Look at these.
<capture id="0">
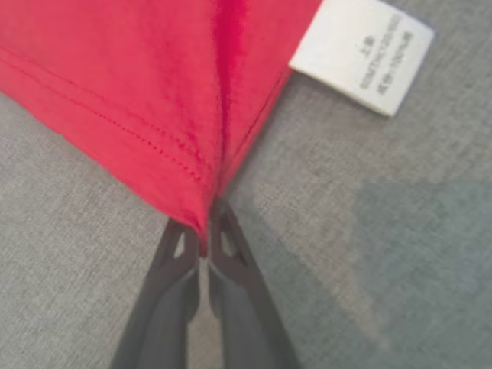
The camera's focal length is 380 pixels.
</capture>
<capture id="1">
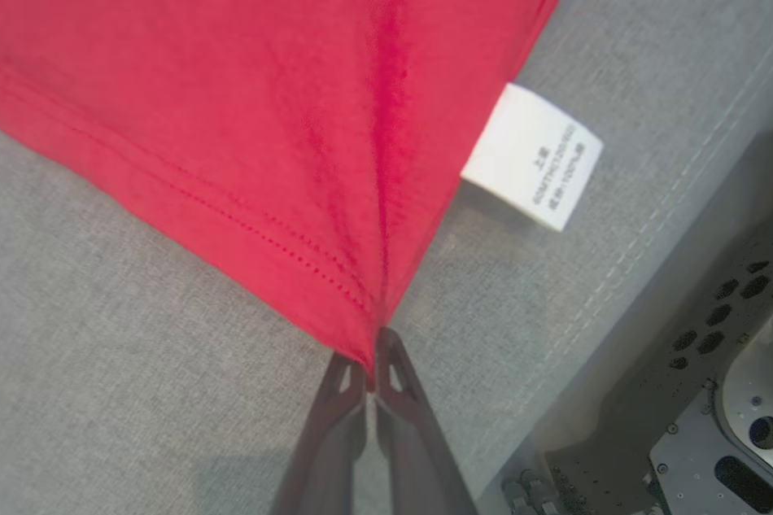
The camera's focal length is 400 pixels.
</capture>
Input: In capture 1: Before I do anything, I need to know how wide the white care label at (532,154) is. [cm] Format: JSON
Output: {"value_cm": 2.9}
